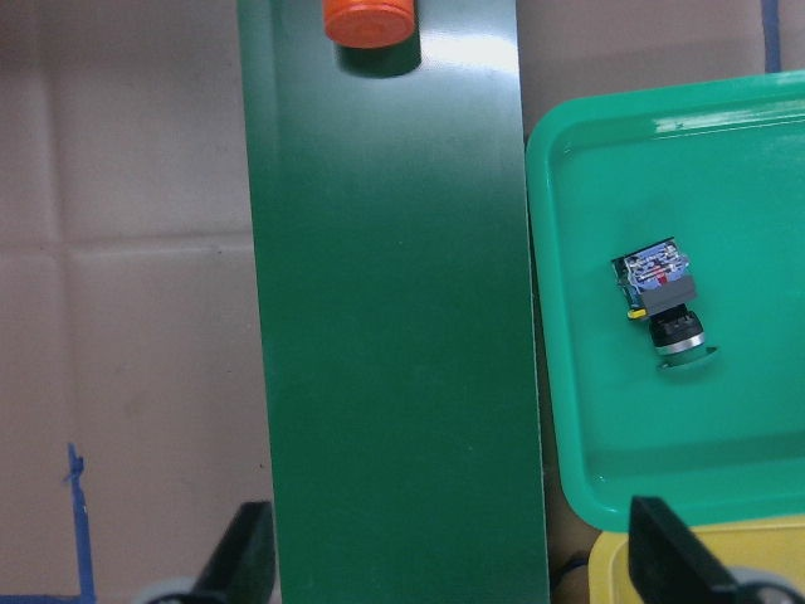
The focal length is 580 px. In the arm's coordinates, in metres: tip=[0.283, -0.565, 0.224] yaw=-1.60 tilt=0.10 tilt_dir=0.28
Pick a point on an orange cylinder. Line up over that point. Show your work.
Orange cylinder: at (356, 24)
Where the gripper would land: (438, 411)
Error right in the image ≈ -0.036 m
Error up in the image ≈ 0.195 m
Image right, in the arm's axes = (cos(yaw), sin(yaw)) = (cos(-1.60), sin(-1.60)) = (-0.029, -1.000)
Image up, in the arm's axes = (-sin(yaw), cos(yaw)) = (1.000, -0.029)
Move = error right × image right + error up × image up = -0.036 × (-0.029, -1.000) + 0.195 × (1.000, -0.029) = (0.196, 0.030) m
Target = tip + move = (0.283, -0.565) + (0.196, 0.030) = (0.479, -0.535) m
Length of the move = √(0.196² + 0.030²) = 0.198 m
Lined up before moving (within 0.02 m)? 0.198 ≥ 0.02, so no
